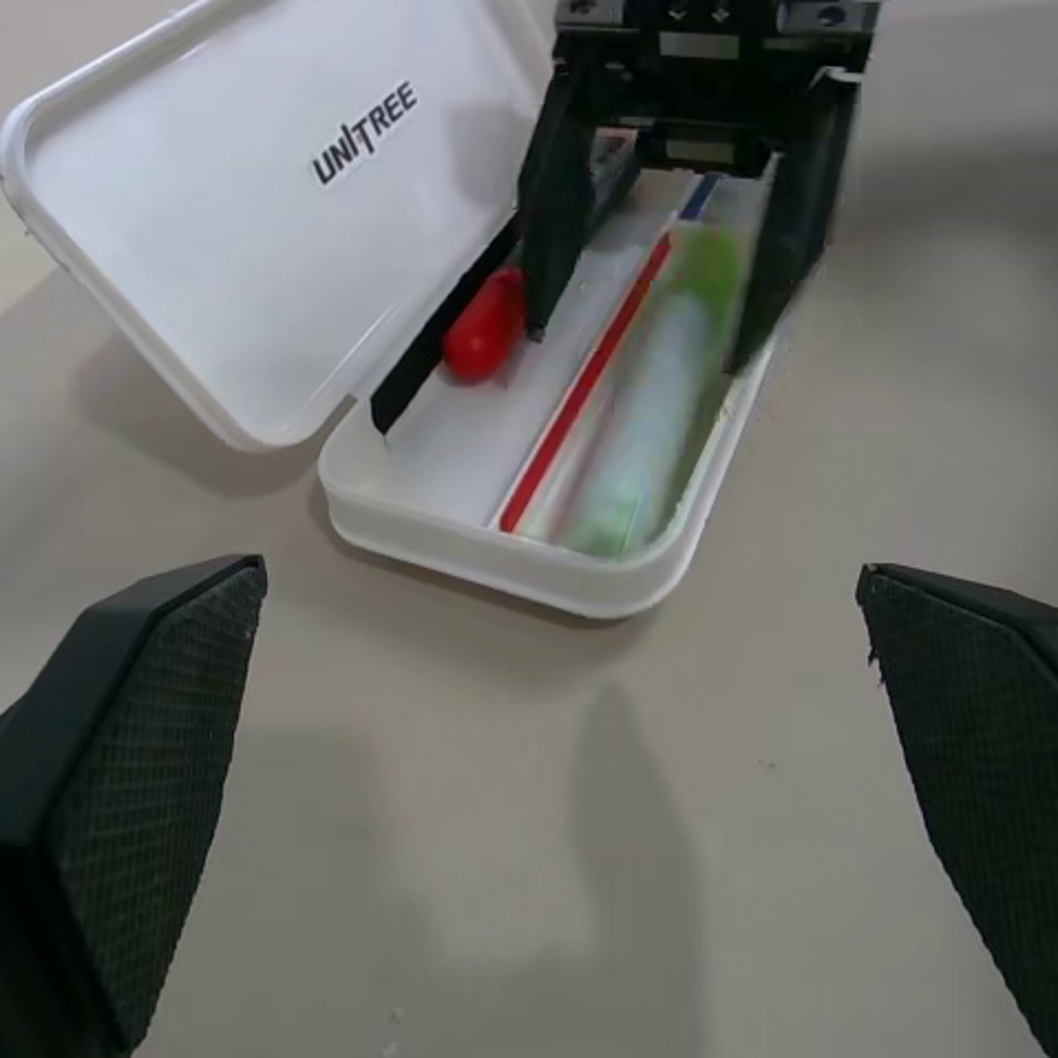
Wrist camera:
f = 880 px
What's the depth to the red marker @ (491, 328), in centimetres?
23.4 centimetres

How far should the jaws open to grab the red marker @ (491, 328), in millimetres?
17 millimetres

